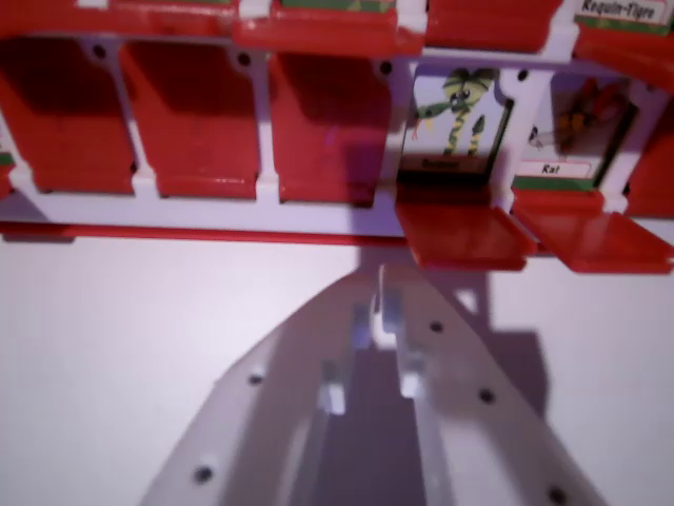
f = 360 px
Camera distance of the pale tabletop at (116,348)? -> roughly 0.110 m
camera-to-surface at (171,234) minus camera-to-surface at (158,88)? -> roughly 0.027 m
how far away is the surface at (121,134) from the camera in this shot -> roughly 0.091 m
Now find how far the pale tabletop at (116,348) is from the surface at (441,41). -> roughly 0.120 m
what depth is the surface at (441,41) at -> roughly 0.077 m
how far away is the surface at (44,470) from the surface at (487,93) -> roughly 0.158 m
